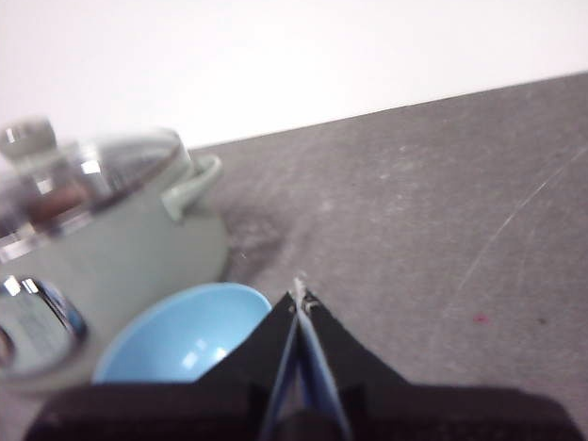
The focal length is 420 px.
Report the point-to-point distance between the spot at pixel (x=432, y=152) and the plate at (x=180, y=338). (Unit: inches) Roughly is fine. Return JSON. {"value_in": 16}
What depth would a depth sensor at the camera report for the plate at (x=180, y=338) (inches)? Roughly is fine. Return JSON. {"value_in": 13}
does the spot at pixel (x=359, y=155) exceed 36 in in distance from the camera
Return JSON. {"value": false}
